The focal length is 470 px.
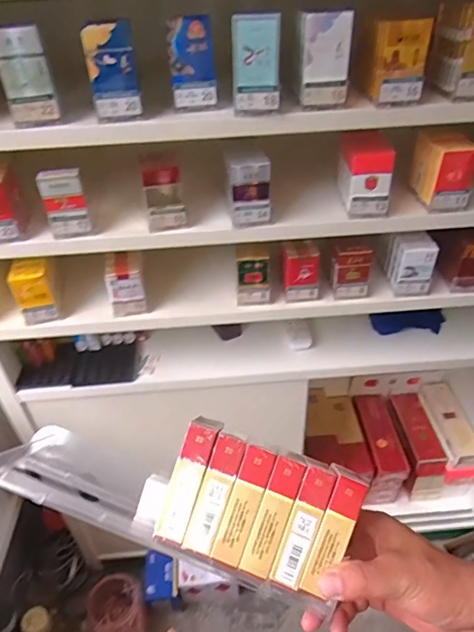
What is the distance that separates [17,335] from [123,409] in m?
0.289

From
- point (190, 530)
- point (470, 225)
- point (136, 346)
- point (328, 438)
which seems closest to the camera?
point (190, 530)

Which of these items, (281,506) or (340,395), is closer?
(281,506)

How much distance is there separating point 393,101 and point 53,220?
1.658ft

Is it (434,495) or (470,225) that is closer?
(470,225)

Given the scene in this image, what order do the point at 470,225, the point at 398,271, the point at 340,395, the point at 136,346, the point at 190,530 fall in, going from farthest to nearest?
the point at 340,395
the point at 136,346
the point at 398,271
the point at 470,225
the point at 190,530

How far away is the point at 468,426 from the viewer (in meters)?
1.395

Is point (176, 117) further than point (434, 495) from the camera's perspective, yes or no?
No

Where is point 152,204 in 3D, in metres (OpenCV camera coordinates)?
(-0.126, -0.168, 0.704)

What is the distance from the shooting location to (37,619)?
3.888 feet

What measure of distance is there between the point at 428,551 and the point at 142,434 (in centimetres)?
78.3

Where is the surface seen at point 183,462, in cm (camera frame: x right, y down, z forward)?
(-4.0, 11.1, 35.8)

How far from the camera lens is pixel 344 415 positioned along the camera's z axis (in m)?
1.533

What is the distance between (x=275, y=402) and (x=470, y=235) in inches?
19.68

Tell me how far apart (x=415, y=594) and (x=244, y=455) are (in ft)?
0.503

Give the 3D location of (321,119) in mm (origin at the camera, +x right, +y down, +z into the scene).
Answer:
(114, -268, 640)

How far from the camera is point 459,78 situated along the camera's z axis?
609 mm

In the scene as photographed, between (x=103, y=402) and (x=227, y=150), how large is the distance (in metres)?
0.593

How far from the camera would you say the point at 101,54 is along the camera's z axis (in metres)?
0.571

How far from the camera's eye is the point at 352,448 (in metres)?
1.411

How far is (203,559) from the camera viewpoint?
35.0 centimetres

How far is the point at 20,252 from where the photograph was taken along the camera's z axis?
0.733m

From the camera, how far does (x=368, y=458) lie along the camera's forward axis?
140.3 centimetres
